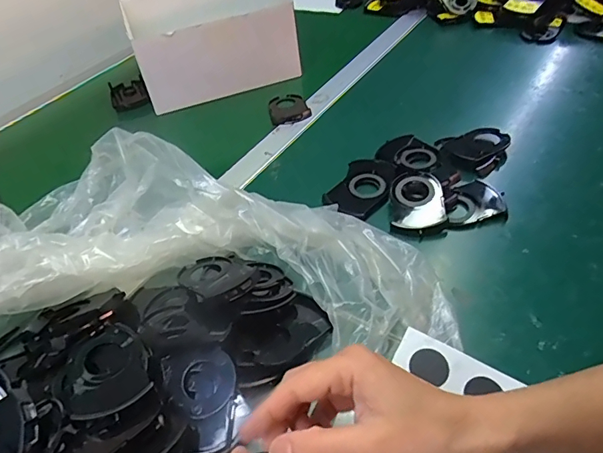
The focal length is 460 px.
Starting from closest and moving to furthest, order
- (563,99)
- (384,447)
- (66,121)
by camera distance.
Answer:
(384,447), (563,99), (66,121)

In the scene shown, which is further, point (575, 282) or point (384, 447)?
point (575, 282)

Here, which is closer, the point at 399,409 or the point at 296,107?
the point at 399,409

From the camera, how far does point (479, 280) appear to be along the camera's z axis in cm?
43.3

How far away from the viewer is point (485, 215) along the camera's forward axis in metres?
0.49

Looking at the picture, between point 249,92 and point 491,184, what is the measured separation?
39.5 cm

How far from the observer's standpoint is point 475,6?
2.627 feet

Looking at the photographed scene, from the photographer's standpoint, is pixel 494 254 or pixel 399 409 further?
pixel 494 254

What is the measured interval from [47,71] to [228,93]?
0.64m

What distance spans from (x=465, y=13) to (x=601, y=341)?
0.63m

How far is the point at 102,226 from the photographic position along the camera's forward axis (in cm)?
46.9

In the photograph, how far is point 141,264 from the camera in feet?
1.41

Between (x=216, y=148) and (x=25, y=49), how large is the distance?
0.65 metres

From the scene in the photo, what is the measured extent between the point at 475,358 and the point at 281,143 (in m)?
0.37

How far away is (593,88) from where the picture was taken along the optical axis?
62.8 cm

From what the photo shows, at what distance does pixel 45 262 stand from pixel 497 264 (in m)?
0.42

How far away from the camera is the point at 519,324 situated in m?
0.40

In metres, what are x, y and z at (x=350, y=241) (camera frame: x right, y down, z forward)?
(0.047, 0.014, 0.444)

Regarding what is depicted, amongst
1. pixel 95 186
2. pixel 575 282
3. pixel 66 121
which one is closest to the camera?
pixel 575 282

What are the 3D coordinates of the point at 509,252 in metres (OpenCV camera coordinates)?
(0.204, 0.026, 0.452)

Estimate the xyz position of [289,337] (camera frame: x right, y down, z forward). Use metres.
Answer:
(-0.010, 0.093, 0.392)

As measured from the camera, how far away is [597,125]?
57.7cm

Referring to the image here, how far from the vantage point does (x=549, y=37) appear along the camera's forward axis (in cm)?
73.9
